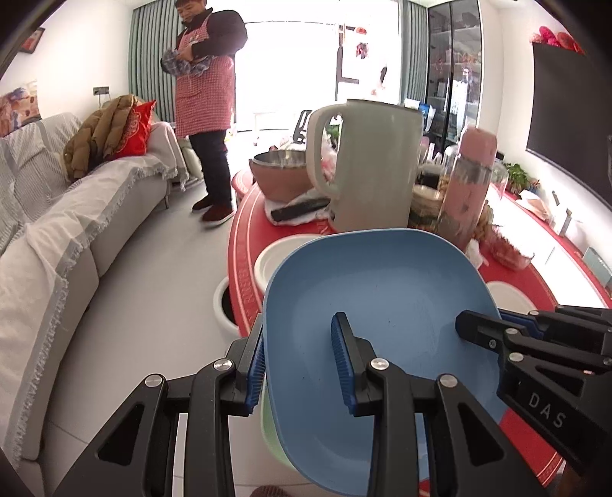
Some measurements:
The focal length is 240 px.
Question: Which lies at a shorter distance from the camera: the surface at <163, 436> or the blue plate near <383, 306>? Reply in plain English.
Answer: Between the surface at <163, 436> and the blue plate near <383, 306>, the one more in the foreground is the surface at <163, 436>.

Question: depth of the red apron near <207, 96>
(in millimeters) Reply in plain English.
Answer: The red apron near <207, 96> appears at a camera distance of 929 millimeters.

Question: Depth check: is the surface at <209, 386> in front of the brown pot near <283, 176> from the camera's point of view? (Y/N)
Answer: Y

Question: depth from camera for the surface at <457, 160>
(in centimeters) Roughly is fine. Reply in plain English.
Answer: The surface at <457, 160> sits 26 centimeters from the camera.

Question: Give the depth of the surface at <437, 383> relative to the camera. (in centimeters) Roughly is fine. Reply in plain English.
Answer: The surface at <437, 383> is at a depth of 6 centimeters.

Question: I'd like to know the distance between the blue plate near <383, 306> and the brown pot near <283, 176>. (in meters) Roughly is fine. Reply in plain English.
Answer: Between the blue plate near <383, 306> and the brown pot near <283, 176>, the distance is 0.37 meters.

